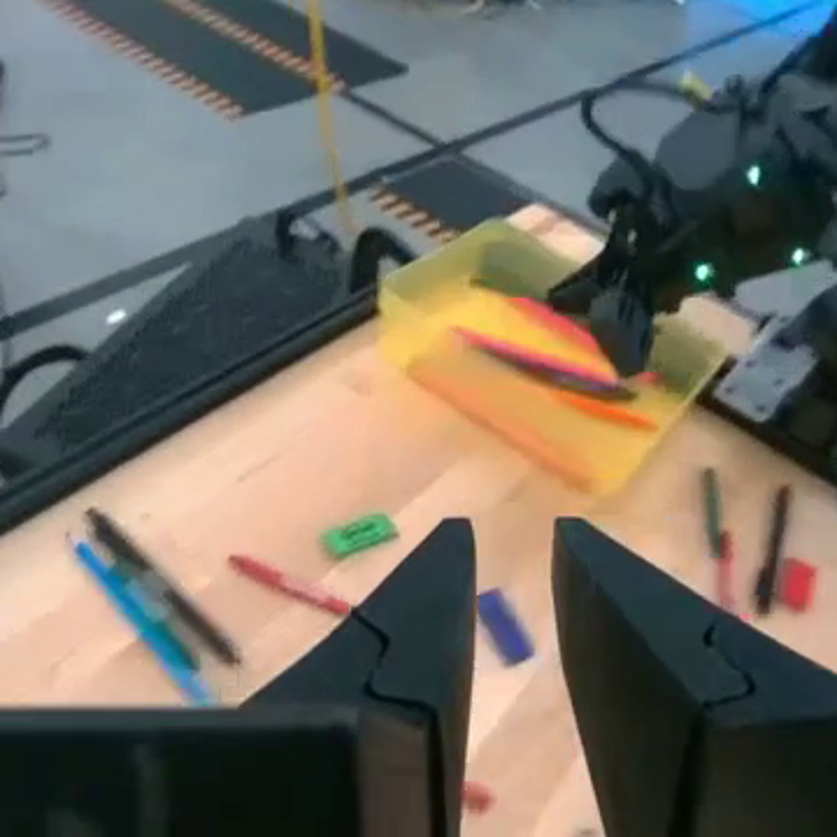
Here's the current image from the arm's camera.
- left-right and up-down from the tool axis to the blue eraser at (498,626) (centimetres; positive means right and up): 2, -23
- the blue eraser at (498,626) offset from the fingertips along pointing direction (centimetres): 31
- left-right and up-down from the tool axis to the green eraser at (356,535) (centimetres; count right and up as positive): -7, -19
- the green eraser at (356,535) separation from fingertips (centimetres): 41
